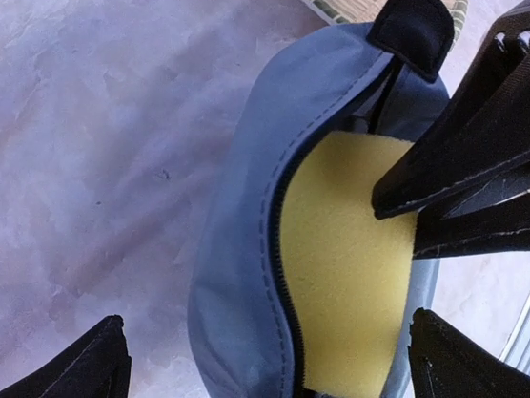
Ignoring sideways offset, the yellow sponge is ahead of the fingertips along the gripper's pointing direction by 7 mm.
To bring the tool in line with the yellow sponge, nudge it right.
